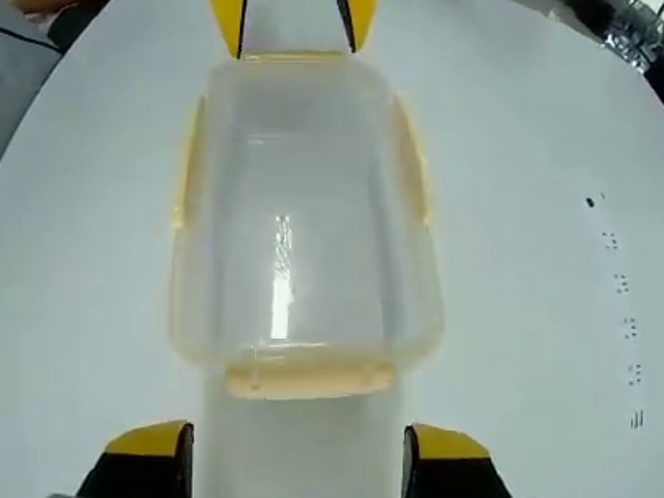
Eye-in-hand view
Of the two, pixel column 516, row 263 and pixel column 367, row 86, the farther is pixel column 367, row 86.
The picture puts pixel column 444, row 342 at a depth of 202 mm.
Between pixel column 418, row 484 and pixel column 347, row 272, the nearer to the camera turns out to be pixel column 418, row 484.
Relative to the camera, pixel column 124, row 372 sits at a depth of 169 mm.
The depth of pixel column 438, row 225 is 236 mm.
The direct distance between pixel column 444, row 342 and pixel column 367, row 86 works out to 225 mm.
